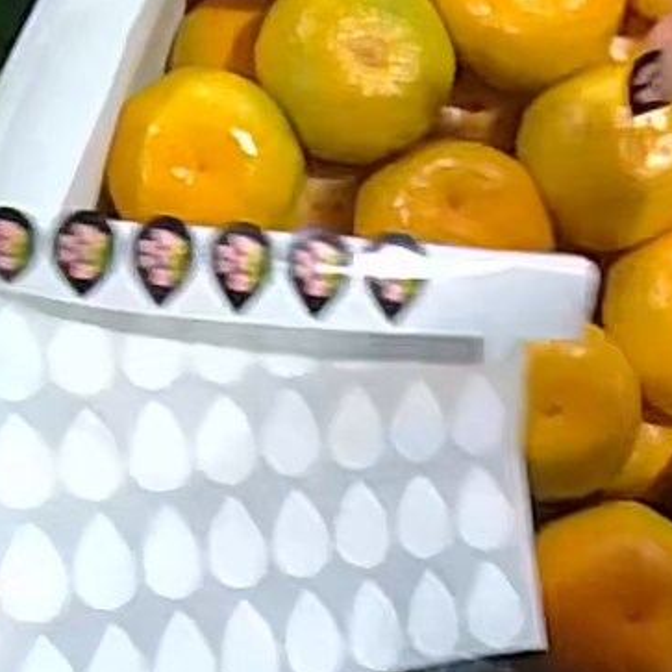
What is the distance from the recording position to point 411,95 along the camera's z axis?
0.450 metres

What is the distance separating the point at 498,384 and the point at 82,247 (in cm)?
13.9

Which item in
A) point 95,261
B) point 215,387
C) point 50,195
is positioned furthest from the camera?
point 50,195

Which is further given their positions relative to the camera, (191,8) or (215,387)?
(191,8)

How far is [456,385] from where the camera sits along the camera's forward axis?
374 millimetres

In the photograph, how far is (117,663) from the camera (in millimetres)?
317

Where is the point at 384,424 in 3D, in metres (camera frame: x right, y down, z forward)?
(0.013, 0.026, 0.367)

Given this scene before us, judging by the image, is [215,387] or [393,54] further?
[393,54]

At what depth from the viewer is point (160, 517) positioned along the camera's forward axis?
33.3cm

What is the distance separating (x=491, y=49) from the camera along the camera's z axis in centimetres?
46.0

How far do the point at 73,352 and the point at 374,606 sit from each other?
11.5 centimetres

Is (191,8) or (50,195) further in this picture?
(191,8)

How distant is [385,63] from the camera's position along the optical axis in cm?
44.5

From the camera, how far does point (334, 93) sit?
0.450m

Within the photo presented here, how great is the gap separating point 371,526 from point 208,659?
63 mm

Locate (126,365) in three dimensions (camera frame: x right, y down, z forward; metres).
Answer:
(-0.057, 0.008, 0.333)

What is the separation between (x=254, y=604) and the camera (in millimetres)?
345

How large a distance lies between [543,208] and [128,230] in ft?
0.678

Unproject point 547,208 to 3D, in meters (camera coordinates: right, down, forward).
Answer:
(0.078, -0.048, 0.468)

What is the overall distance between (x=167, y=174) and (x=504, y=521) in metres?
0.168

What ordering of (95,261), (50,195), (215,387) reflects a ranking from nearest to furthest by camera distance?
(95,261), (215,387), (50,195)

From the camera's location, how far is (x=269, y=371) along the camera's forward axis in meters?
0.350

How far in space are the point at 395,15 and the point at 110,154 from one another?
117 millimetres
